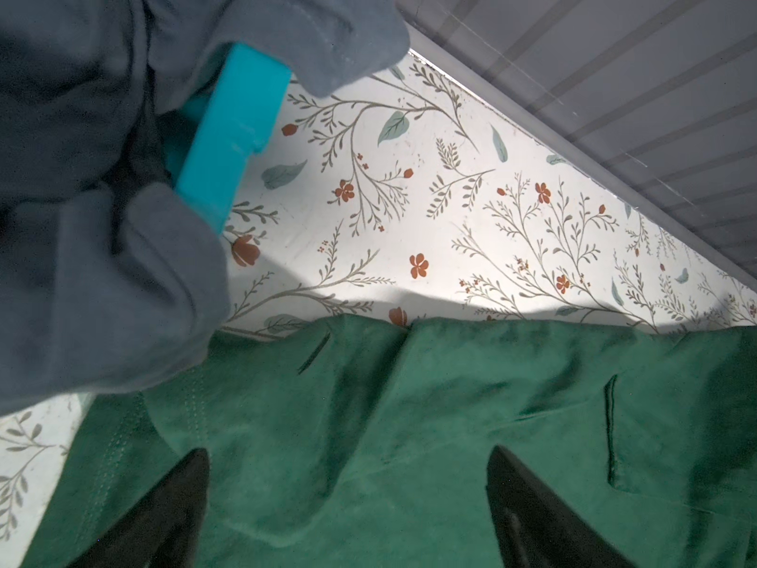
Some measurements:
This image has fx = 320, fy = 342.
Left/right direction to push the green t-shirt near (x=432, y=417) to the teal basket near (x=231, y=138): left.
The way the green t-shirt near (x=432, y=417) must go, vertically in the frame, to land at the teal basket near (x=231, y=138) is up.
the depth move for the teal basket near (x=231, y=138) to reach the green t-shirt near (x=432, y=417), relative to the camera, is farther
